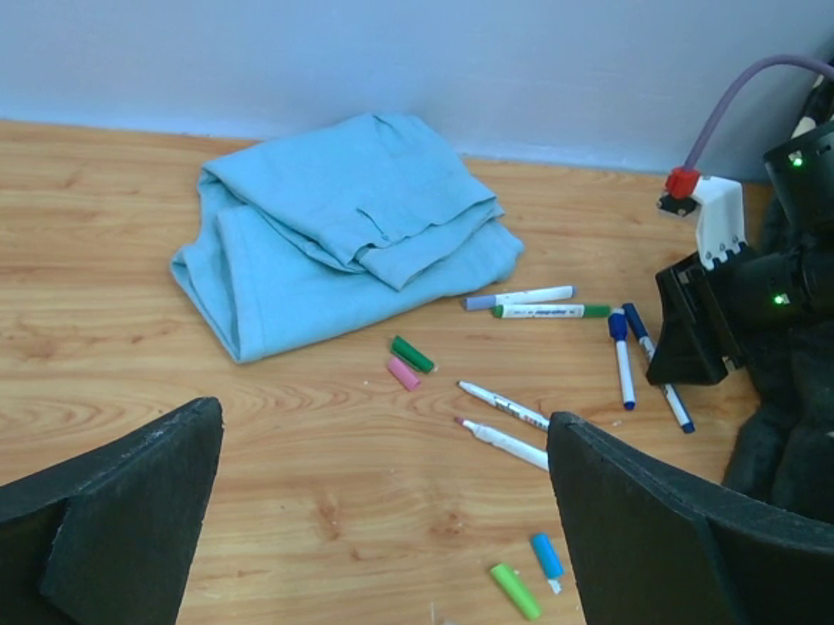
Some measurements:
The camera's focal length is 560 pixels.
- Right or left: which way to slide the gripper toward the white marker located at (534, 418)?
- With respect to the fingers, the white marker located at (534, 418) is located on the right.
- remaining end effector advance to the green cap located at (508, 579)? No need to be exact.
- The green cap located at (508, 579) lies ahead of the gripper tips, along the gripper axis, by 44 mm.
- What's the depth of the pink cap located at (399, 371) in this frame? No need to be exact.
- The camera is separated from the pink cap located at (399, 371) by 468 mm.
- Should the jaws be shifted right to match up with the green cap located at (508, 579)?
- yes
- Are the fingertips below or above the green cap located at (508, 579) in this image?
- The fingertips appear above the green cap located at (508, 579) in the image.
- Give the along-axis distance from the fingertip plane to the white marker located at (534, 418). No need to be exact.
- Projected onto the approach axis, the distance from the fingertips to the white marker located at (534, 418) comes to 175 mm.
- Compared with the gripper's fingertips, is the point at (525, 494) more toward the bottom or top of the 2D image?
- The point at (525, 494) is nearer the bottom of the 2D image than the gripper's fingertips.
